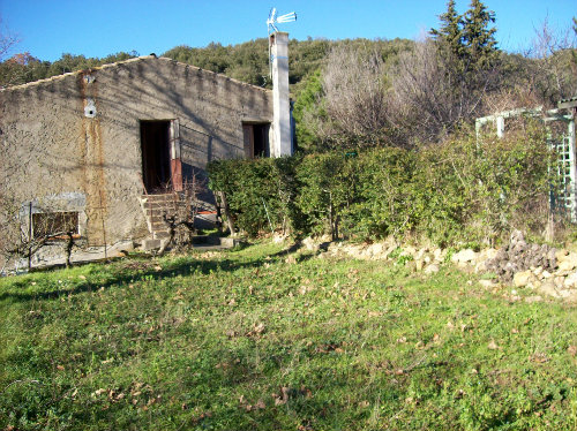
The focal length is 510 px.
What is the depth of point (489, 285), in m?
7.039
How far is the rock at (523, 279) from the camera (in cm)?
681.6
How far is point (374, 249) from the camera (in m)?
9.641
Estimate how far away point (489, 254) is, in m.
7.758
